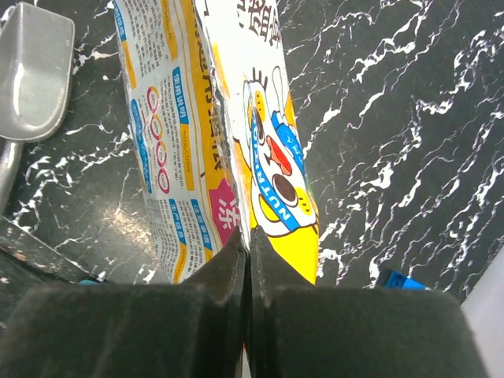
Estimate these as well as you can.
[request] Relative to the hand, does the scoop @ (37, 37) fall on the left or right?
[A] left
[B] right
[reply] A
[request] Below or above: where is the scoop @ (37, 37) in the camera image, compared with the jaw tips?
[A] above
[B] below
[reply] A
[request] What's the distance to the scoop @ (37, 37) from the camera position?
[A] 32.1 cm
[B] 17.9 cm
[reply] A
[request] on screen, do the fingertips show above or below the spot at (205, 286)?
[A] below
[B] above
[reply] B
